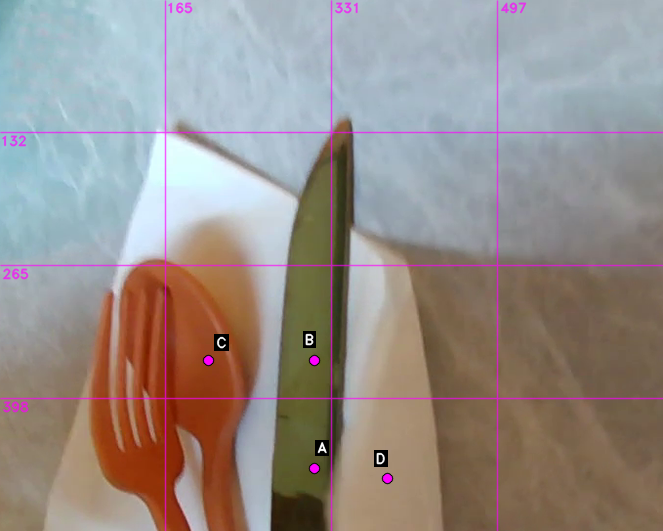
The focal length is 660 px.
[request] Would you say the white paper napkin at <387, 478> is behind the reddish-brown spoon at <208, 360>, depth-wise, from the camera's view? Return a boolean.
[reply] false
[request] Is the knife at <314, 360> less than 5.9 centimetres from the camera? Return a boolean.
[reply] false
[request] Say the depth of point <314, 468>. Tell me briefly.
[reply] 12.7 centimetres.
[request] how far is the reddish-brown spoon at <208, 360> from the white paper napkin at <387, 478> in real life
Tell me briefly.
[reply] Around 5.0 centimetres, point to point.
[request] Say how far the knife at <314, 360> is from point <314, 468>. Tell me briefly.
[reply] Around 2.2 centimetres, point to point.
